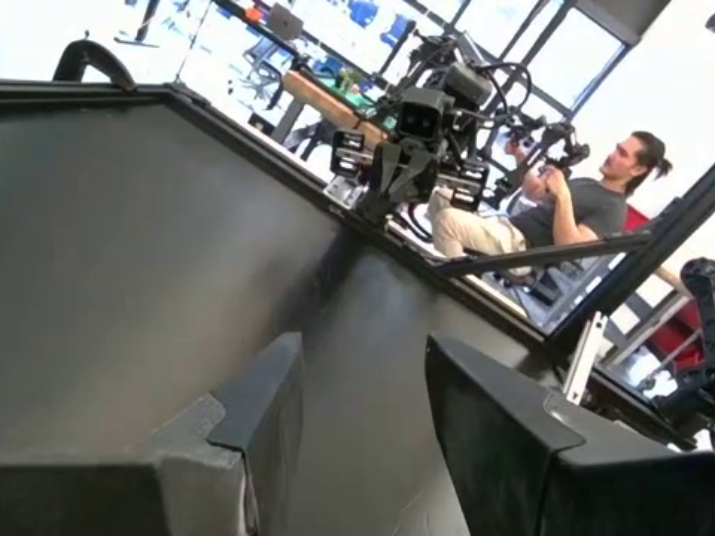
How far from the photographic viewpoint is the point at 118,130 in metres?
0.62

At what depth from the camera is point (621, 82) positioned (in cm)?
398.4

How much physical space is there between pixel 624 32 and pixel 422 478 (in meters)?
4.67

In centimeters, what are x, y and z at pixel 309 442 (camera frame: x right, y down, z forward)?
(-3.4, 12.2, 33.2)

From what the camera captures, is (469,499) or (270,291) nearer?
(469,499)

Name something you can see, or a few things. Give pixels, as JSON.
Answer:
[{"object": "seated person", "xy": [584, 201]}]

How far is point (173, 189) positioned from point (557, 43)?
4.51 m

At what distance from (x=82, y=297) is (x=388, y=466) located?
0.828 feet

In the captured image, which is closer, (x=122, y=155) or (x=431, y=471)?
(x=431, y=471)

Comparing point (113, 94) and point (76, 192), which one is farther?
point (113, 94)

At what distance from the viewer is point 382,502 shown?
0.33 metres

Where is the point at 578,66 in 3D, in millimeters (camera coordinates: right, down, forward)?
(1827, -1677, 4148)

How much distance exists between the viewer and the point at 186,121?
2.835ft

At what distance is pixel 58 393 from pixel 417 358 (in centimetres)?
37.1

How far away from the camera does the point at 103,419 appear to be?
0.842 ft

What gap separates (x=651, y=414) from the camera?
0.73m

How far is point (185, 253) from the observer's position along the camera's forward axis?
17.37 inches

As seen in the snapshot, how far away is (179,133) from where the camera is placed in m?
0.77
